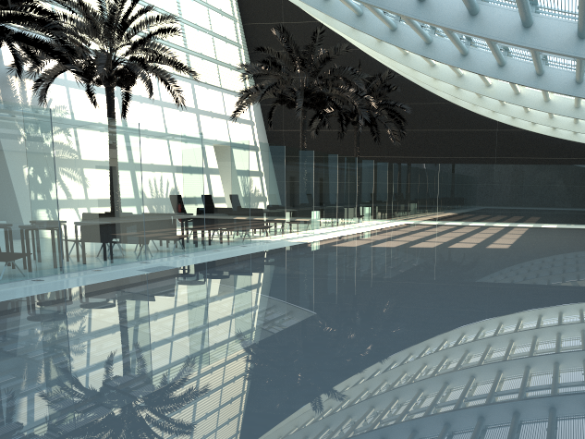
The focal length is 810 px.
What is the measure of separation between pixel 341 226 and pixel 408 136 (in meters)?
11.1

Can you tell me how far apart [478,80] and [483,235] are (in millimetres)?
5179

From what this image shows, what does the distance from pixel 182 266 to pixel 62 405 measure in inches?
409

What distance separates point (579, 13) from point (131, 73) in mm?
14313

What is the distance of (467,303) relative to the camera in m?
11.1

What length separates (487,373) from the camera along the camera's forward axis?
6721 millimetres

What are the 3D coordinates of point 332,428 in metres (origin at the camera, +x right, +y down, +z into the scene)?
(0.25, 1.34, 5.13)

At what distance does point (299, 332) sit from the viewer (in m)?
8.77

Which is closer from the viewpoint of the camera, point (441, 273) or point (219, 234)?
point (441, 273)

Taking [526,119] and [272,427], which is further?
[526,119]

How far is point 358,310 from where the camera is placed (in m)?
10.4

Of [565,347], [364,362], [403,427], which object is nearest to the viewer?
[403,427]

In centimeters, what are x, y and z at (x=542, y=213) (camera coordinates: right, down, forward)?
(1146, -32, 3715)

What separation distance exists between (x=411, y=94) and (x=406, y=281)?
2763 centimetres

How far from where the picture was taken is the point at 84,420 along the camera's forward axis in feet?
17.6

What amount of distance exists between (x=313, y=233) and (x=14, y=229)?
604 inches

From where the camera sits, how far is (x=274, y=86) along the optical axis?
2884 cm

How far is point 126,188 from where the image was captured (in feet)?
53.1

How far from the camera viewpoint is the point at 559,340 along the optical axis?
829 cm

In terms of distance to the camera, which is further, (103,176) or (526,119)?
(526,119)

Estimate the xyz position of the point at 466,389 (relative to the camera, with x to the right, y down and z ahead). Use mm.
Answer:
(1363, 1308, 6166)

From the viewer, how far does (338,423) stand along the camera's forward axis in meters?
5.23

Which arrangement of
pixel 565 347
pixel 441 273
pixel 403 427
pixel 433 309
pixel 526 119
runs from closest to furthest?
pixel 403 427 → pixel 565 347 → pixel 433 309 → pixel 441 273 → pixel 526 119
